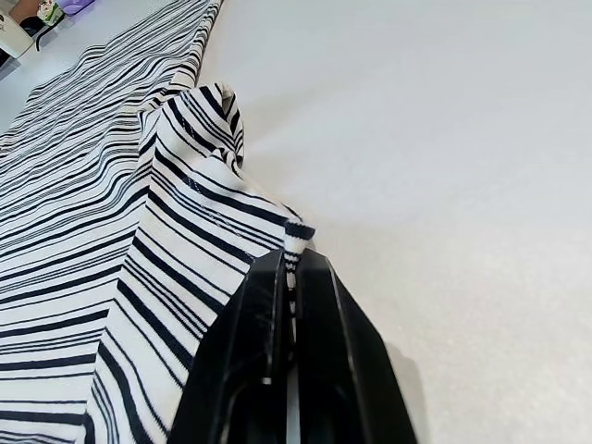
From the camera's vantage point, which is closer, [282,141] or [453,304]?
[453,304]

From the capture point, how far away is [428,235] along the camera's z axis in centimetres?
9.3

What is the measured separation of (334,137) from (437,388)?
0.102 m

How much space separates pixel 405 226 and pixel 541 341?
4.7 centimetres

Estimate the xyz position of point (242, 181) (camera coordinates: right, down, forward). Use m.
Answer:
(-0.022, -0.024, 0.120)

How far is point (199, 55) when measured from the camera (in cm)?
21.6

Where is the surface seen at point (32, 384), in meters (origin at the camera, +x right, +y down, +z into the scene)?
(-0.115, 0.064, 0.121)

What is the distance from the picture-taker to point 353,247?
10.0 cm

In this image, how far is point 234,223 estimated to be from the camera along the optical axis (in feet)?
0.371

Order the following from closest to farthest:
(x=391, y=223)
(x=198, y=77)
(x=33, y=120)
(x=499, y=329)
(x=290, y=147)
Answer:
(x=499, y=329)
(x=391, y=223)
(x=290, y=147)
(x=198, y=77)
(x=33, y=120)

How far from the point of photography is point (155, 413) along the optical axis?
0.088 meters

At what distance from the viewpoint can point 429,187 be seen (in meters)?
0.100

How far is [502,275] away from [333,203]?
5.9 centimetres

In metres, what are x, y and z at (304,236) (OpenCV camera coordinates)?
(0.003, -0.001, 0.100)

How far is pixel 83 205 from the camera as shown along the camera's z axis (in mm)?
173

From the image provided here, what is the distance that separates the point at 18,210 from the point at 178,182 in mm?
175

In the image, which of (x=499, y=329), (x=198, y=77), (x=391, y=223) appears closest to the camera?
(x=499, y=329)

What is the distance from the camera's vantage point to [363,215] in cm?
10.4

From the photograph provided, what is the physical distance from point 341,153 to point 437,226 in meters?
0.051

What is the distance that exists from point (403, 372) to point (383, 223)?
0.048 metres

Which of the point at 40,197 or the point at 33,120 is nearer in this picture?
the point at 40,197

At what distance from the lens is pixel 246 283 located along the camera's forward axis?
7.7cm

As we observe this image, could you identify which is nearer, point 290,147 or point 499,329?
point 499,329
